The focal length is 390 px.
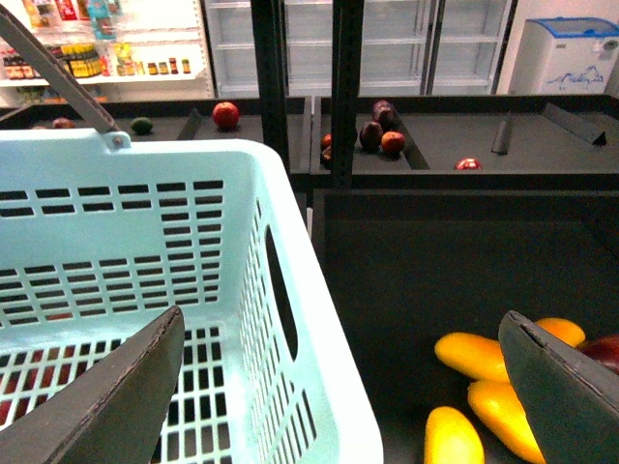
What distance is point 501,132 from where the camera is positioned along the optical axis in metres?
1.16

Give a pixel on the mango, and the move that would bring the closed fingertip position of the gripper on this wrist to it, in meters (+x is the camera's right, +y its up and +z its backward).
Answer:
[475, 353], offset (0.220, -0.138, -0.428)

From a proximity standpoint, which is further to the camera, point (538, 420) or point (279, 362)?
point (279, 362)

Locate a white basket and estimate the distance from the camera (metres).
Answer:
(116,139), 0.294 metres

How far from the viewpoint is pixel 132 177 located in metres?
0.31

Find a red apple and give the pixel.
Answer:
(225, 114)

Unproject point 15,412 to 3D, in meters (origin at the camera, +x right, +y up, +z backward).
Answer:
(-0.248, -0.148, -0.322)

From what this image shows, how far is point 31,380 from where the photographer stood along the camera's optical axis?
347 mm

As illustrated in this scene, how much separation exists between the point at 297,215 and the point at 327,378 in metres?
0.12

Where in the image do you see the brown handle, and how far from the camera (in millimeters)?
[47,67], 255 millimeters

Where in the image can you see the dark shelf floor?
(406, 271)

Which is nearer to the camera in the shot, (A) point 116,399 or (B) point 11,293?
(A) point 116,399

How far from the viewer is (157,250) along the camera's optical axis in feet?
1.14

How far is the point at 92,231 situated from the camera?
0.32 m

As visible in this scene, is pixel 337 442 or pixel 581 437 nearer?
pixel 581 437

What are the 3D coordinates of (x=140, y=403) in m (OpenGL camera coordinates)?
(-0.035, -0.034, -0.079)

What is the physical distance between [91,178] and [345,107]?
600 mm

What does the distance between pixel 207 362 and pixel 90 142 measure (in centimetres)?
22.4

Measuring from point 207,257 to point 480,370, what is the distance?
393 millimetres

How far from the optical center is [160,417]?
0.09 metres

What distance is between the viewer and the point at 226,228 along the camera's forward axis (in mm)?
348

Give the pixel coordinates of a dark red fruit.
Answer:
[604,349]

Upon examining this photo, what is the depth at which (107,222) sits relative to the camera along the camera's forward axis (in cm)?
32.3
